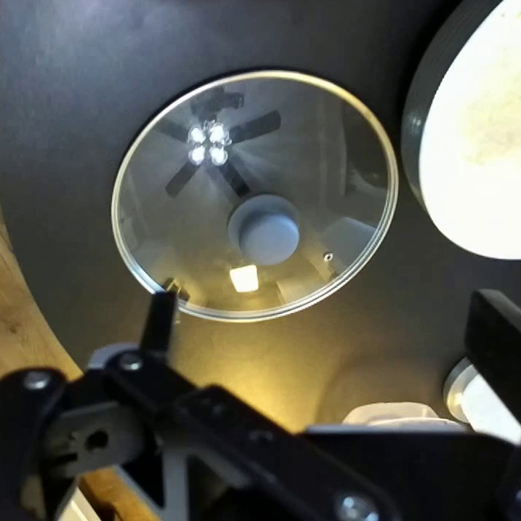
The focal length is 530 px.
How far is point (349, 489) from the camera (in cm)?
7.2
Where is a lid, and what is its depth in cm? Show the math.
Pixel: (256, 189)
Endpoints: (117, 245), (391, 147)
Size in the image = sqrt((391 - 117)^2 + (245 - 147)^2) = 291 px
Real size ≈ 26.2 cm
Depth = focal length * real size / size in the image = 530 * 26.2 / 291 = 47.7 cm
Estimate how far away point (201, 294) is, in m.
0.549
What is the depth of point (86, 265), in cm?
51.5
